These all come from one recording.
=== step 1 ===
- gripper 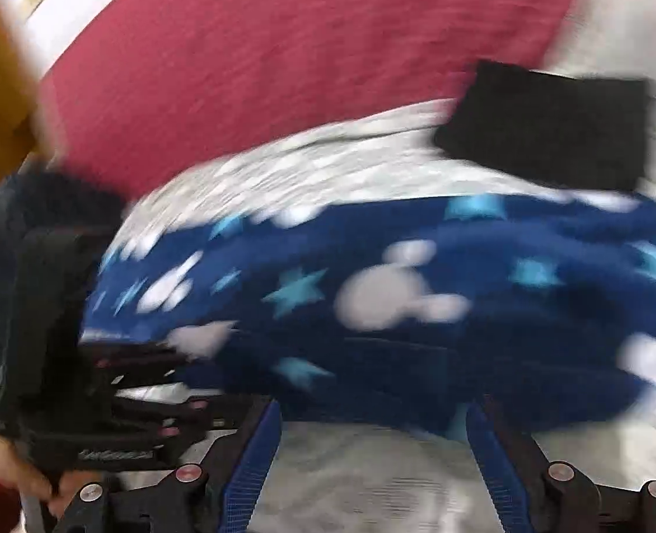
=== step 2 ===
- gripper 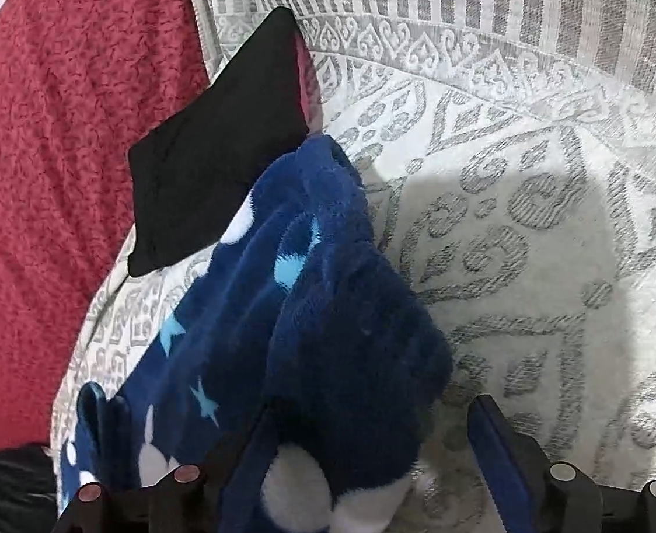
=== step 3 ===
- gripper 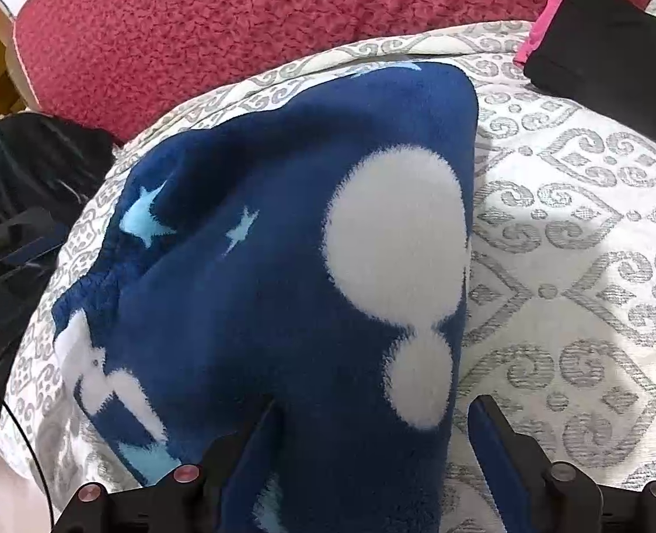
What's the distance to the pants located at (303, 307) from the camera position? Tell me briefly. Roughly 13.0cm.
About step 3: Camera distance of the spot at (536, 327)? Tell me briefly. I'd estimate 16.5cm.
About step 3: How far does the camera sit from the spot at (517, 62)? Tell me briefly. It's about 32.1cm away.
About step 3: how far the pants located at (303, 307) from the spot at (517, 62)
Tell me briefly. Somewhere around 38.0cm.
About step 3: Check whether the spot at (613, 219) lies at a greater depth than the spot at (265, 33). no
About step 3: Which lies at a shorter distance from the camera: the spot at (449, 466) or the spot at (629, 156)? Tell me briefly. The spot at (449, 466) is the nearer one.
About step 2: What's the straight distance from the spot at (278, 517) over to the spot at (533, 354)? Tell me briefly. Approximately 11.3cm.
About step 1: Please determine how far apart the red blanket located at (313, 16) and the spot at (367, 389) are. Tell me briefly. Close to 55.6cm.
